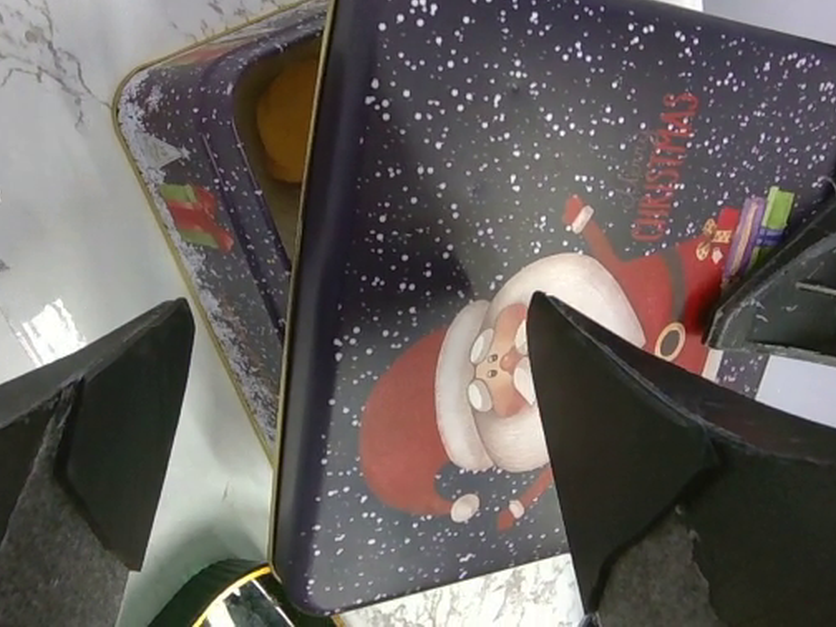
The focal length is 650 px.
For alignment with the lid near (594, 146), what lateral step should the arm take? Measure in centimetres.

right by 5.7 centimetres

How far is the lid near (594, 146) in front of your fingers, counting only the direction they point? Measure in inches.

1.3 inches

